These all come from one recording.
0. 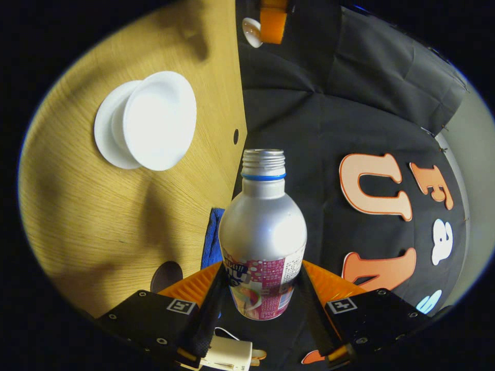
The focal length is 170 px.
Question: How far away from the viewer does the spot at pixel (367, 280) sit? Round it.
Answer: 32 cm

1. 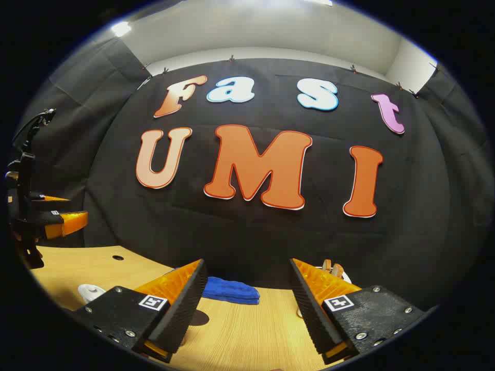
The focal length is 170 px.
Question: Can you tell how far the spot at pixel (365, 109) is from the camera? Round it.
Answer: 58 cm

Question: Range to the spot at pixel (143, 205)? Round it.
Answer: 64 cm

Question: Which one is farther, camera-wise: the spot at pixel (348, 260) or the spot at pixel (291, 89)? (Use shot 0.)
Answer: The spot at pixel (291, 89)

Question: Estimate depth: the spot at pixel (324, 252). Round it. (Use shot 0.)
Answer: 41 cm

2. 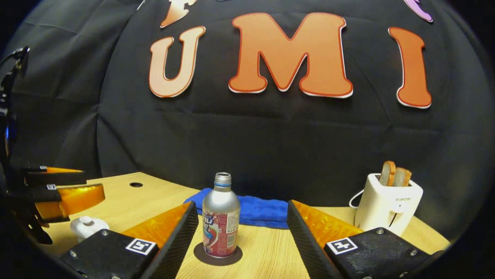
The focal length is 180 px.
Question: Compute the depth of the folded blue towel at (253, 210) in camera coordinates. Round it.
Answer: 45 cm

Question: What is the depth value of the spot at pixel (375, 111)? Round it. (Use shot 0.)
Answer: 64 cm

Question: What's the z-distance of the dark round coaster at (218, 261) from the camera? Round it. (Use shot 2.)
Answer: 23 cm

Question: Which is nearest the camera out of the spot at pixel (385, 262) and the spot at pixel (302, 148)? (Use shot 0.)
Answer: The spot at pixel (385, 262)

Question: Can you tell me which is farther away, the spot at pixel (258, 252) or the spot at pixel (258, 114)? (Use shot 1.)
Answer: The spot at pixel (258, 114)

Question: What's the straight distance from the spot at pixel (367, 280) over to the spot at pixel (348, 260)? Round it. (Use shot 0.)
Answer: 11 cm

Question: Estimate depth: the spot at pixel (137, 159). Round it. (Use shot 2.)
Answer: 69 cm

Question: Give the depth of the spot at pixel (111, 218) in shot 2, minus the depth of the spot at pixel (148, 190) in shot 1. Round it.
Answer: -35 cm

